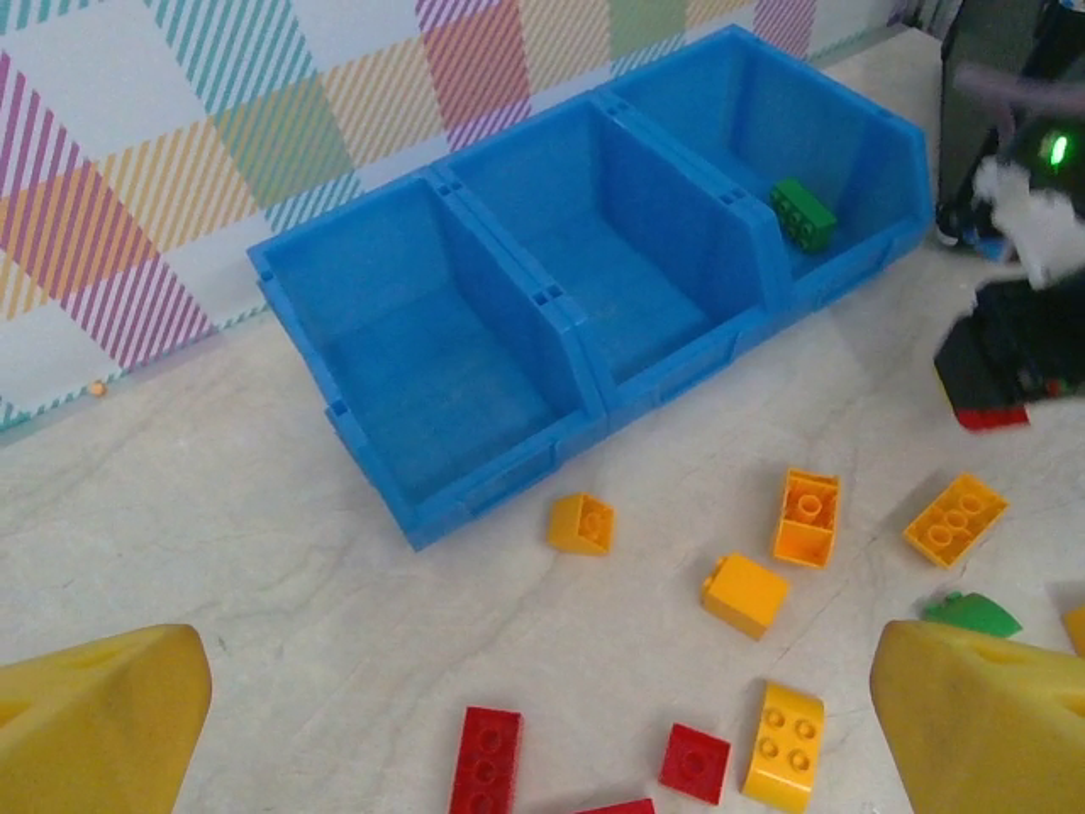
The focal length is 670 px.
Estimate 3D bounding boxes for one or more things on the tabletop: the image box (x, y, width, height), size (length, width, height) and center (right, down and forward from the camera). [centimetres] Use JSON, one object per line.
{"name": "yellow toy brick", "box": [702, 553, 86, 86], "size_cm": [4.2, 3.4, 3.4], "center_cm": [12.1, 11.6, 40.4]}
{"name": "yellow toy brick", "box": [773, 468, 66, 100], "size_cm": [5.6, 3.2, 4.2], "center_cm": [16.6, 7.2, 42.4]}
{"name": "yellow toy brick", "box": [904, 473, 105, 95], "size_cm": [6.6, 3.2, 2.2], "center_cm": [26.0, 7.6, 42.4]}
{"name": "yellow toy brick", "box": [548, 493, 66, 63], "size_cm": [4.1, 3.4, 3.1], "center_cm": [2.6, 7.8, 44.2]}
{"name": "blue plastic bin", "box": [253, 175, 352, 373], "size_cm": [23.7, 15.2, 10.9], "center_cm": [-8.3, -3.4, 48.1]}

